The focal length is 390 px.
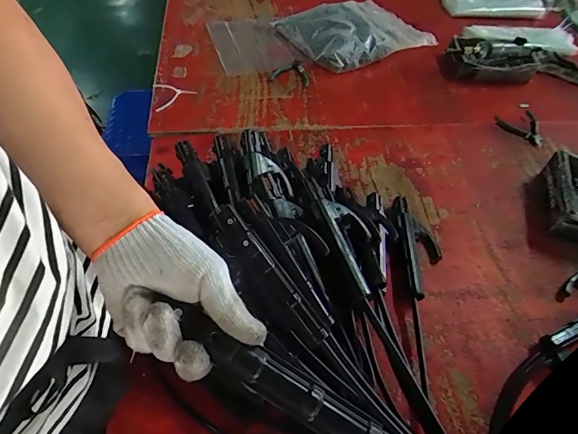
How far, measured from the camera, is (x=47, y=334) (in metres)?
0.257

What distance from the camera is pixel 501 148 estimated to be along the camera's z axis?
83.6 cm

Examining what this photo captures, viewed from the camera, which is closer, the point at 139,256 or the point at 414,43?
the point at 139,256

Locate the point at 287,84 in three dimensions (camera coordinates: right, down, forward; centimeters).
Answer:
(-0.4, -32.7, 95.9)

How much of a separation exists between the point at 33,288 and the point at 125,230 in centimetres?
7.5

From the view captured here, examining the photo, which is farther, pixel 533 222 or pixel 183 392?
pixel 533 222

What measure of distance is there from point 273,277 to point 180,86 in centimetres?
64.6

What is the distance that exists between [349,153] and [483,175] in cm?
27.7

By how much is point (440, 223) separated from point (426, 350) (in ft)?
0.800

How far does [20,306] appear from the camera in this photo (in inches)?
9.71

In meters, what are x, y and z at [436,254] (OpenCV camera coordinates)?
(0.251, 0.064, 0.661)

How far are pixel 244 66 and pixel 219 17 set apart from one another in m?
0.259

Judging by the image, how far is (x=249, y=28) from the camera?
111.2 centimetres

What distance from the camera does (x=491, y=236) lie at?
0.688 metres

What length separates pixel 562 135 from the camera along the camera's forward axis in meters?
0.901

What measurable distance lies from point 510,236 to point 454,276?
0.145 m

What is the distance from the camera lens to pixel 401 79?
0.955 m

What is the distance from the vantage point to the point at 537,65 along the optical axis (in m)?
0.977

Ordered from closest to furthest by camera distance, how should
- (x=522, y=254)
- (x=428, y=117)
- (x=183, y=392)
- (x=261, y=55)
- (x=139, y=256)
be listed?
(x=139, y=256) < (x=183, y=392) < (x=522, y=254) < (x=428, y=117) < (x=261, y=55)

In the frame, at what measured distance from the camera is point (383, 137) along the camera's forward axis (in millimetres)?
844

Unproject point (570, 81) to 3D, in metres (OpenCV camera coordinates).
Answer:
(0.718, -0.347, 0.992)

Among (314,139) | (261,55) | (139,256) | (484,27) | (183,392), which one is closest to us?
(139,256)

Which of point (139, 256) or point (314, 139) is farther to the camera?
point (314, 139)
